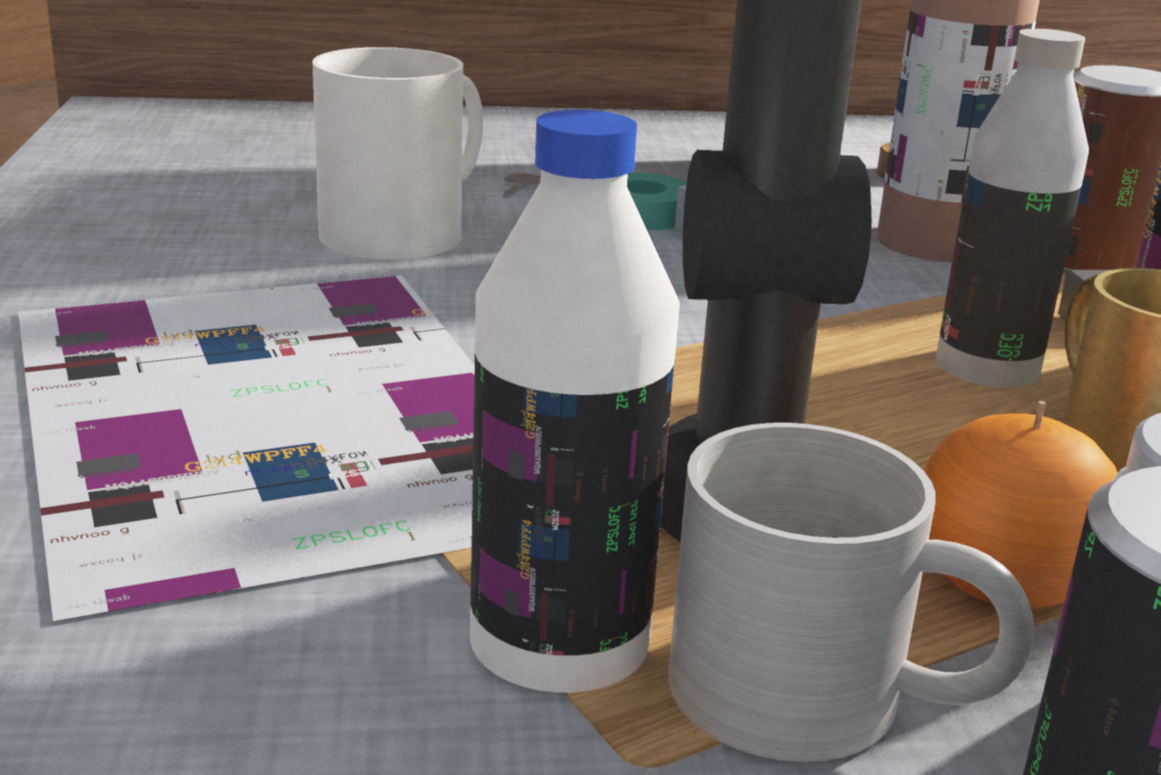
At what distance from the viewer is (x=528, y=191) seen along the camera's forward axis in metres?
0.963

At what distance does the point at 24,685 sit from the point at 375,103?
43.4 centimetres

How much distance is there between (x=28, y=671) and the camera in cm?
44.9

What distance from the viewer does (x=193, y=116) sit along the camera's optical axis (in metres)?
1.106

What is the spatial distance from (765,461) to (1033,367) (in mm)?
288

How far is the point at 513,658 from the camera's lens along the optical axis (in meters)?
0.449

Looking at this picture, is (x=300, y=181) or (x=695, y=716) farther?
(x=300, y=181)

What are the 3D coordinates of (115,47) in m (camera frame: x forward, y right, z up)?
(1.134, -0.391, 0.286)

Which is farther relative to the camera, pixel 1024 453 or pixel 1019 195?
pixel 1019 195

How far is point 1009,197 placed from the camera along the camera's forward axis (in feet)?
2.140

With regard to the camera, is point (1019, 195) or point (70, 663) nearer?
point (70, 663)

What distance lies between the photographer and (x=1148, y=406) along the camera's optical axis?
0.581 meters

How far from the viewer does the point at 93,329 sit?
0.700 metres

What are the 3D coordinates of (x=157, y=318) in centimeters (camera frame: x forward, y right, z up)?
(71.8, -22.5, 3.6)

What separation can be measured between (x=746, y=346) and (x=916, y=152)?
1.319 ft

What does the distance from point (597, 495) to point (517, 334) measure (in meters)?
0.058

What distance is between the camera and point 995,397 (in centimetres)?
68.0
